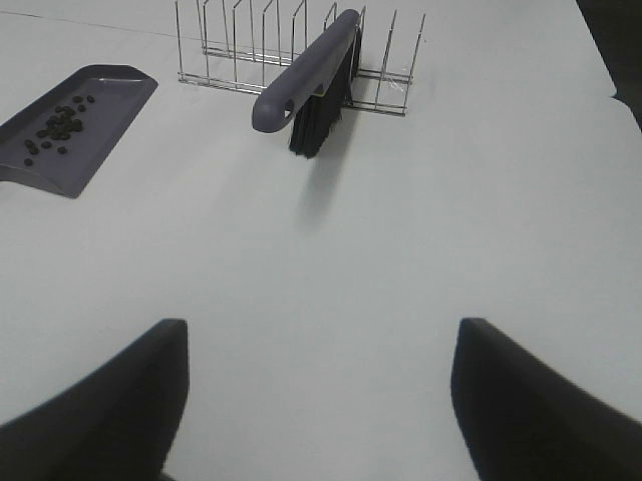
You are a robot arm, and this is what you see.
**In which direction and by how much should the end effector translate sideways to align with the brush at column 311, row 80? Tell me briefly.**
Close to 0.1 centimetres left.

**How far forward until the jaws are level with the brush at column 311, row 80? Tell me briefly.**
Around 36.5 centimetres to go.

